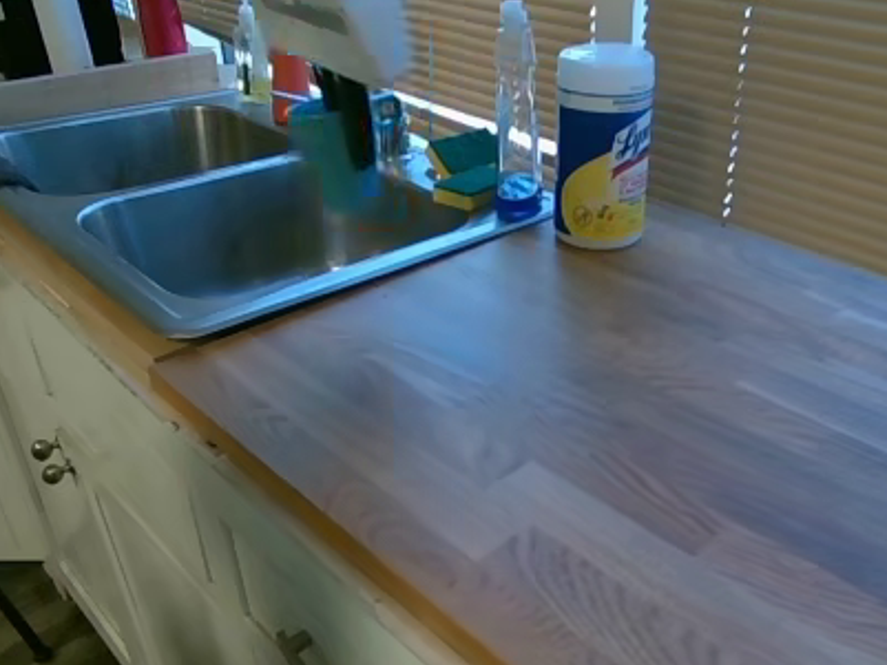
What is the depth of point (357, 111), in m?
0.77
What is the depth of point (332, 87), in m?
0.77
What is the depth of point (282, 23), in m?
0.76
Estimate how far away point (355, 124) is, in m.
0.78
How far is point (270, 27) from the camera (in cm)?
78.3
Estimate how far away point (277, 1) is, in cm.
75.3
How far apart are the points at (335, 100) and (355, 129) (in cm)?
3.0
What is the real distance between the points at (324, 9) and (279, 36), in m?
0.10
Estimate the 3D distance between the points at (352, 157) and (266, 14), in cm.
14.3
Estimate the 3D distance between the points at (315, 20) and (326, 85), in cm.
6.8
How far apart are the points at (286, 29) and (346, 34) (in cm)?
10.8
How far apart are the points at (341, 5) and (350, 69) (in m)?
0.06
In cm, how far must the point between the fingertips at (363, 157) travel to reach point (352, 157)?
1.2
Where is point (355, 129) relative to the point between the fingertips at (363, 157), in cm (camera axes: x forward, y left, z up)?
-3.6, 0.1, 1.7
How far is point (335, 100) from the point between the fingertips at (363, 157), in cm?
6.0
